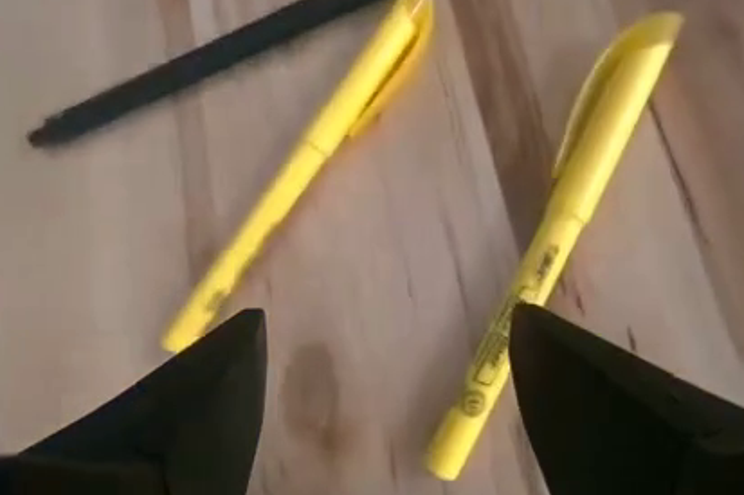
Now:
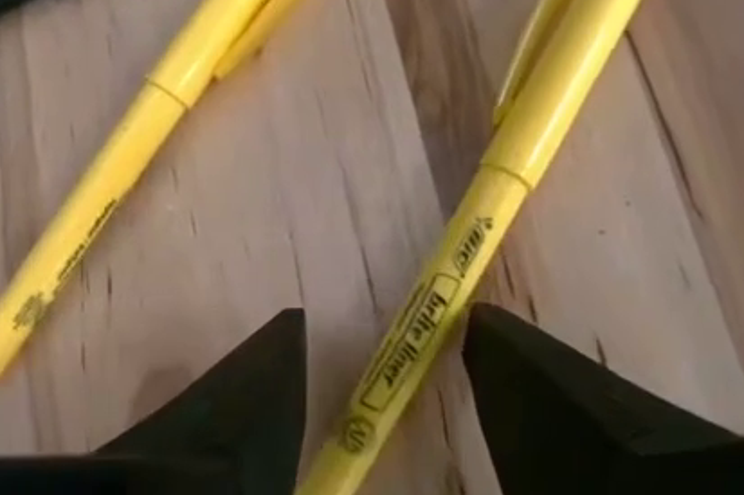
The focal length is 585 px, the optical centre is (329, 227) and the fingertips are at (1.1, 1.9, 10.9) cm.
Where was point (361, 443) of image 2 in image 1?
[476, 409]
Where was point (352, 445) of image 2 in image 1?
[469, 411]
